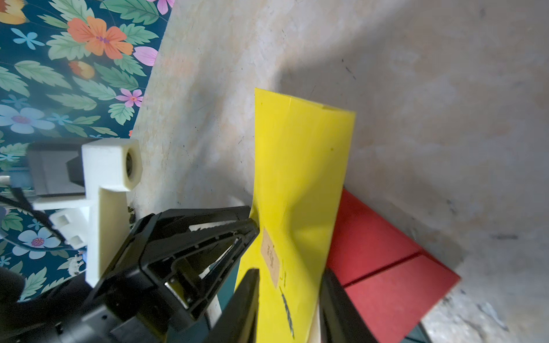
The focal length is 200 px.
Q1. Estimate how far from the lens the red envelope at pixel (382, 254) is. In centimeters, please. A rough figure will do.
A1. around 11 cm

Q2. How much depth separates the spot at pixel (116, 307) from the spot at pixel (167, 54) (centimeters)? A rough figure will do.
A2. around 23 cm

Q3. Estimate the distance from the camera to the spot at pixel (134, 61). In centimeters, please. A rough figure will do.
A3. around 42 cm

Q4. For this image, determine the depth of the spot at pixel (56, 93). In centimeters, please. A rough figure will do.
A4. around 43 cm

